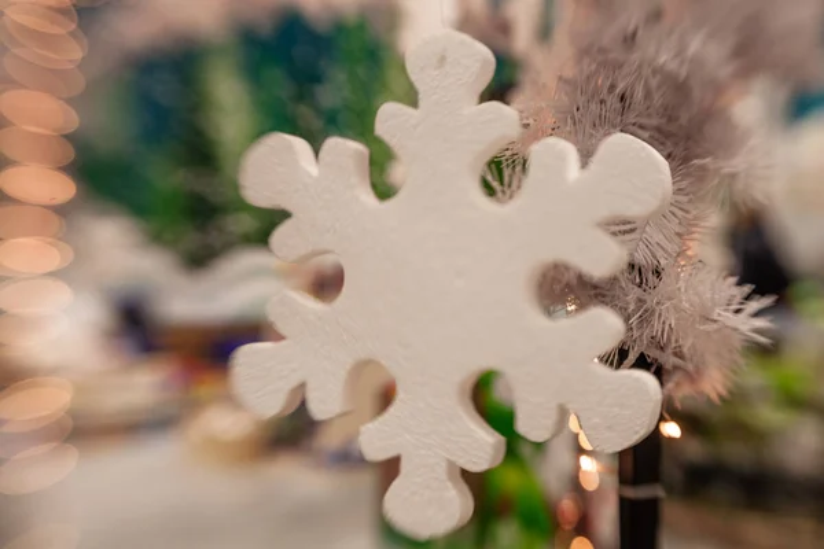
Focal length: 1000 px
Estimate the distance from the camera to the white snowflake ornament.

398 millimetres.

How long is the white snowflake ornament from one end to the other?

200 millimetres.

